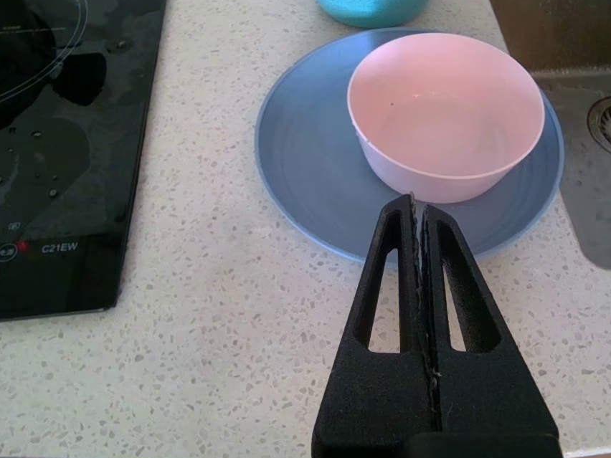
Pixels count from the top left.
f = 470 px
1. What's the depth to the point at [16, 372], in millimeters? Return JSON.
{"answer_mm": 281}
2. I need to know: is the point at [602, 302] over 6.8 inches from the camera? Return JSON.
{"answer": true}
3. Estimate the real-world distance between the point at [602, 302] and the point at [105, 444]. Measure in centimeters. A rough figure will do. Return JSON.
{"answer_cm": 29}
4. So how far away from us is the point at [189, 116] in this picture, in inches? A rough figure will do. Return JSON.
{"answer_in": 14}
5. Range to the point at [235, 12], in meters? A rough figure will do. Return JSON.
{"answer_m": 0.41}
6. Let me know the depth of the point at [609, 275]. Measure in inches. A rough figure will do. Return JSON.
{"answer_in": 10}
